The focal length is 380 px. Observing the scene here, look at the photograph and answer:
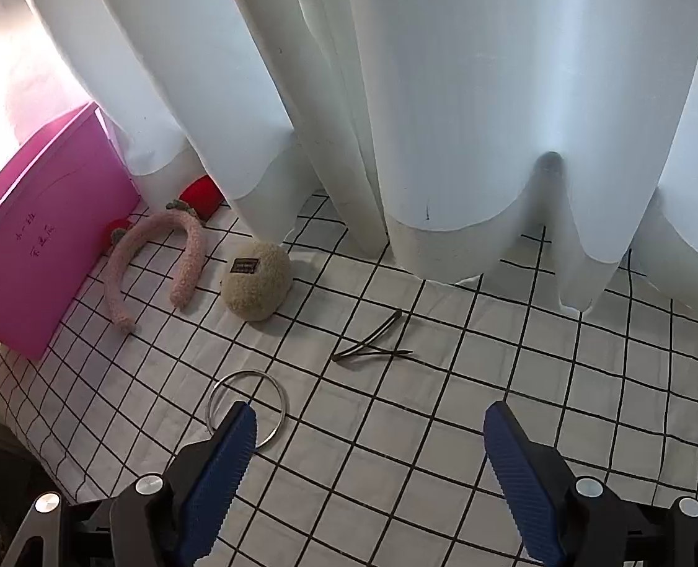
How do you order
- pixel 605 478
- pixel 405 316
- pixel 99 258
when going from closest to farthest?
1. pixel 605 478
2. pixel 405 316
3. pixel 99 258

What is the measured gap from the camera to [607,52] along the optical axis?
15.0cm

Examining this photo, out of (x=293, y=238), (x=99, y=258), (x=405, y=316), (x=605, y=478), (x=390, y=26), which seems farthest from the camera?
(x=99, y=258)

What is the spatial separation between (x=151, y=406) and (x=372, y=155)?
301 mm

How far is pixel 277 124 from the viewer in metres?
0.371

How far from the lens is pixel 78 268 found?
441 millimetres

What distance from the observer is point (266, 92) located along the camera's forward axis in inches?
13.56

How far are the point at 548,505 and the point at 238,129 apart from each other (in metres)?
0.358

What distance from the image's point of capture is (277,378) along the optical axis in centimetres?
31.0

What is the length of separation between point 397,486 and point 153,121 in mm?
482

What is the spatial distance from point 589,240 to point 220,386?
322 millimetres

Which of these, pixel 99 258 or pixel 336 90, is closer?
pixel 336 90

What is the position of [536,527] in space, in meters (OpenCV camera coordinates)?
(0.038, 0.049, 0.058)

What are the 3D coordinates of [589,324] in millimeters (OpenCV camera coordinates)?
(203, 31, 276)

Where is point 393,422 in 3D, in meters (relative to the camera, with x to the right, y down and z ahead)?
(0.032, 0.103, 0.268)

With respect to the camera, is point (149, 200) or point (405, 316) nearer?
point (405, 316)

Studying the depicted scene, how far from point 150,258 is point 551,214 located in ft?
1.520

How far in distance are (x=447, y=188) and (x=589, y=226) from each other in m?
0.108

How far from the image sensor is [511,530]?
20.2 centimetres

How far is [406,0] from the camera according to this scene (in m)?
0.148

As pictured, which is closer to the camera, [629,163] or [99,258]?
[629,163]

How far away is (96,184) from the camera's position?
17.40 inches

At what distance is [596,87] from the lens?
7.01 inches
